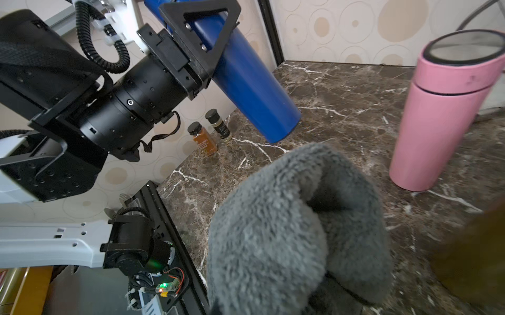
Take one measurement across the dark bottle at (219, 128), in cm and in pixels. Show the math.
True size ≈ 11.2 cm
Endpoints: (208, 110), (228, 141)
Size in pixels = √((228 - 208)² + (141 - 110)²) = 37 px
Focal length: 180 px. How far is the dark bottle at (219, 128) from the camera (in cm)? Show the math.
Depth = focal length × true size / size in pixels = 180 × 11.2 / 37 = 54.5 cm
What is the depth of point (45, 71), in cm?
15.5
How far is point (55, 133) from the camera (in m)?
0.174
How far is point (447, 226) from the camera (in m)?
0.263
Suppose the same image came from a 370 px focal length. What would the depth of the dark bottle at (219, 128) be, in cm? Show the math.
Depth = focal length × true size / size in pixels = 370 × 11.2 / 37 = 112.0 cm
